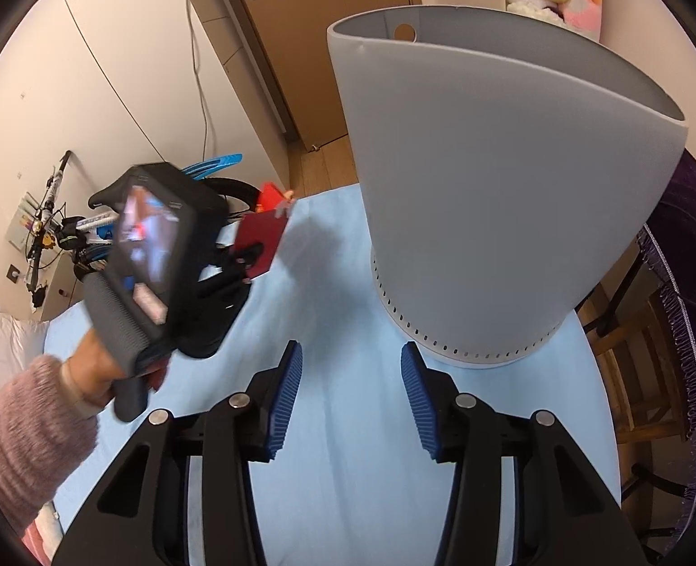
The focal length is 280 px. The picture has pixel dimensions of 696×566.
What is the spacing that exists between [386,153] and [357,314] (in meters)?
0.239

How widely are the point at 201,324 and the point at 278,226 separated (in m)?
0.162

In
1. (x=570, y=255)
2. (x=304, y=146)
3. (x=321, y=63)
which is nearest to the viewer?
(x=570, y=255)

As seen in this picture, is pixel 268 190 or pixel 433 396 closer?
pixel 433 396

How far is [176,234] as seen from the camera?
4.44 inches

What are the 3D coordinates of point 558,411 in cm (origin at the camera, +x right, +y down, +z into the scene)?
(23.5, 14.5, 21.8)

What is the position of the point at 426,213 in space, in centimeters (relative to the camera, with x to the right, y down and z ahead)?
(3.7, -3.3, 12.5)

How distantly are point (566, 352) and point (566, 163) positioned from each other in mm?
291

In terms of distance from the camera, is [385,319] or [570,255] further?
[385,319]

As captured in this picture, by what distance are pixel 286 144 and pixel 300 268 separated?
4.378 feet

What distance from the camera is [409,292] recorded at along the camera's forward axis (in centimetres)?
20.7

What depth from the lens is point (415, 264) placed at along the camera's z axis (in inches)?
6.63

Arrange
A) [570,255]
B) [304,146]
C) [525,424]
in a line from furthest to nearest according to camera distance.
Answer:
[304,146] > [570,255] > [525,424]

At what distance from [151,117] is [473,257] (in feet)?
3.646

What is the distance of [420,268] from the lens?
0.546 ft

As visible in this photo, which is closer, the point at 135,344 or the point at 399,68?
the point at 399,68

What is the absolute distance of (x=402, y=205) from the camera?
0.134 m

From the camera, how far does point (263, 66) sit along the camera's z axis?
102.4cm

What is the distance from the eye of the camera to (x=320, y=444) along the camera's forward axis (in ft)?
0.879

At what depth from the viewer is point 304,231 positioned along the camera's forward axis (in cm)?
41.8

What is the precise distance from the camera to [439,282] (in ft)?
0.537

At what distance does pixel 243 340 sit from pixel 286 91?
118.9 centimetres

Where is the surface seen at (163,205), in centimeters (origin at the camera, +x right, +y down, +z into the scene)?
(-9.2, -3.8, 11.3)
